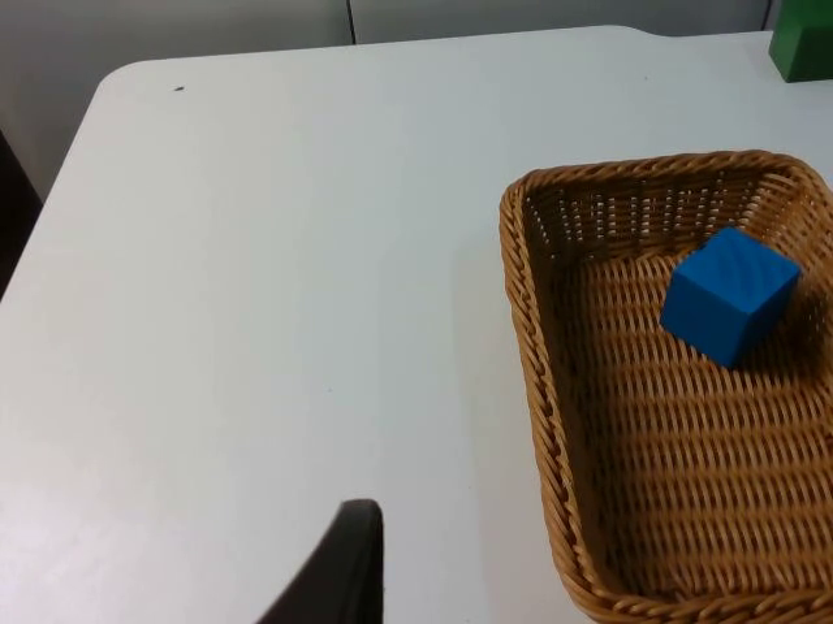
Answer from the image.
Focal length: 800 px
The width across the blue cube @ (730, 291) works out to 0.066 m.
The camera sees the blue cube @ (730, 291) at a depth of 0.443 m.
